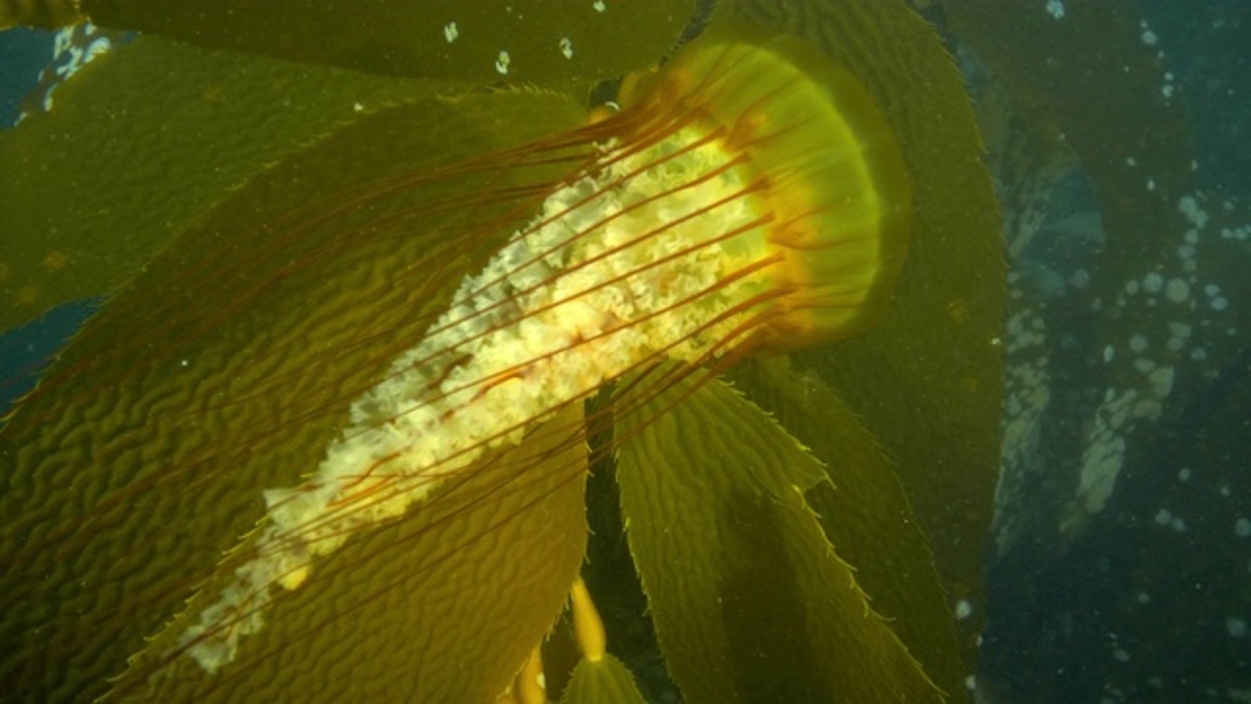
larger in reality the yellow jellyfish bell at x=798, y=173 or the jellyfish oral arm at x=522, y=351 = The jellyfish oral arm
the jellyfish oral arm at x=522, y=351 depth from viewpoint = 19 inches
